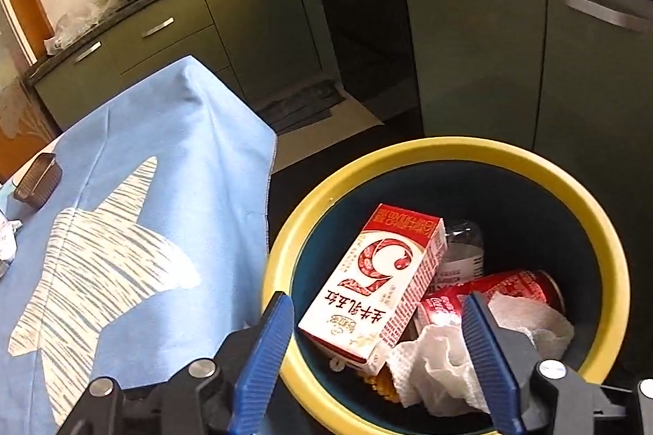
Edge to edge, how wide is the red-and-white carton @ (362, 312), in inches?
~2.3in.
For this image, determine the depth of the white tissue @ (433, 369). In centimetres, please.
~20.1cm.
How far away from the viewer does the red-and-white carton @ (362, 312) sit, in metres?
~0.218m.
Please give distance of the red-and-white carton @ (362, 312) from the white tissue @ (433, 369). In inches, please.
~2.3in.
